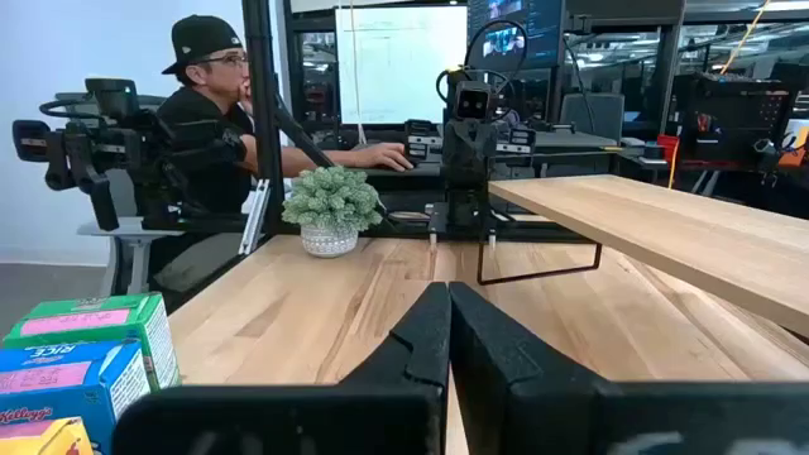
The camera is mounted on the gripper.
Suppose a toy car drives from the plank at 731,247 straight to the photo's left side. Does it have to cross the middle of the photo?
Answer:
Yes
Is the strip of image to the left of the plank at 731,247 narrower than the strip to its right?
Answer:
No
